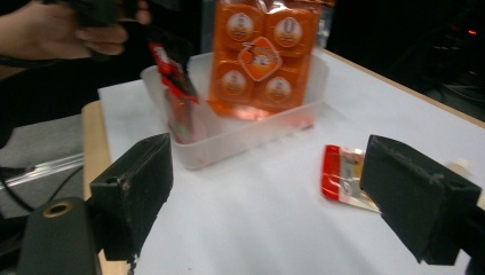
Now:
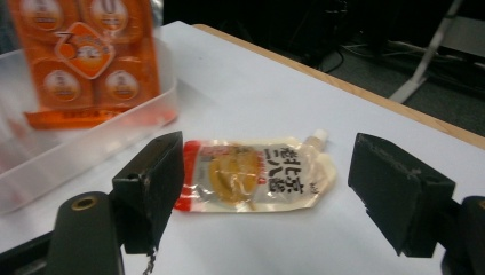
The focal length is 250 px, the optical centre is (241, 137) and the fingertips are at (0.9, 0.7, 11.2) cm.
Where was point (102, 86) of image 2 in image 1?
[263, 87]
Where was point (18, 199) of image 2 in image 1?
[202, 161]
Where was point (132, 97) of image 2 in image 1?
[283, 100]
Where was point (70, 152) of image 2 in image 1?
[240, 135]
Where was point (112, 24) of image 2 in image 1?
[287, 41]
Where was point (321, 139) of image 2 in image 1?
[465, 167]
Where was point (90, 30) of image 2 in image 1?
[269, 44]
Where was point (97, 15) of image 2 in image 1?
[278, 33]
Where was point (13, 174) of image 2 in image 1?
[211, 141]
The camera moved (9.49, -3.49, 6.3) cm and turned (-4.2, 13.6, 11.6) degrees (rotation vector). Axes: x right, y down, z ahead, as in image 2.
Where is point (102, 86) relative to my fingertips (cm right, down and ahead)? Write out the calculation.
Match in image 1: (263, 87)
Lens distortion: small
With the camera's turn undone = (263, 87) rotated by (4.2, -13.6, -11.6) degrees = (191, 70)
Disparity in x = 191 - 102 = 89 px
Pixels from centre = 191 - 241 = -50 px
Depth = (focal length * move right - pixels from centre * move ahead) / disparity = (250 * 9.49 - (-50) * 6.3) / 89 = (2372.5 - (-315)) / 89 = 2687.5 / 89 = 30.2 cm
Right of the camera ≈ -17.1 cm
Down from the camera ≈ -6.1 cm
From the fingertips = (right, down, depth) - fingertips = (-17.1, -6.1, 30.2) - (0.9, 0.7, 11.2) = (-18.0, -6.8, 19.0) cm
Between the fingers? no
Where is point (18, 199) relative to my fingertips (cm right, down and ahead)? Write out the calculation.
Match in image 1: (202, 161)
Lens distortion: small
With the camera's turn undone = (202, 161) rotated by (4.2, -13.6, -11.6) degrees = (143, 158)
Disparity in x = 143 - 18 = 125 px
Pixels from centre = 143 - 241 = -98 px
Depth = (focal length * move right - pixels from centre * move ahead) / disparity = (250 * 9.49 - (-98) * 6.3) / 125 = (2372.5 - (-617.4)) / 125 = 2989.9 / 125 = 23.9 cm
Right of the camera ≈ -21.6 cm
Down from the camera ≈ 6.1 cm
From the fingertips = (right, down, depth) - fingertips = (-21.6, 6.1, 23.9) - (0.9, 0.7, 11.2) = (-22.5, 5.4, 12.7) cm
Between the fingers? no
